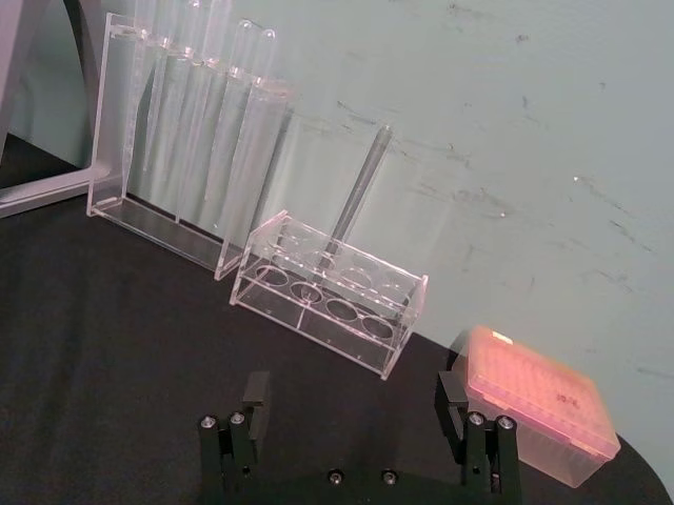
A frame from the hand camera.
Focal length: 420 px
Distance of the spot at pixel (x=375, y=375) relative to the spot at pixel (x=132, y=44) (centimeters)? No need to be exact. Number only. 36
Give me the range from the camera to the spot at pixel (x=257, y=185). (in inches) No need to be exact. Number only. 17
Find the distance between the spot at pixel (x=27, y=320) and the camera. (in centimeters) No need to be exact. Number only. 28
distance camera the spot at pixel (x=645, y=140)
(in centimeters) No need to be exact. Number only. 32
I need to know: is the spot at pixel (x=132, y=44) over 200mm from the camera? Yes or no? yes
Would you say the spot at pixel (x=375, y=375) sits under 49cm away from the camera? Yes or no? yes
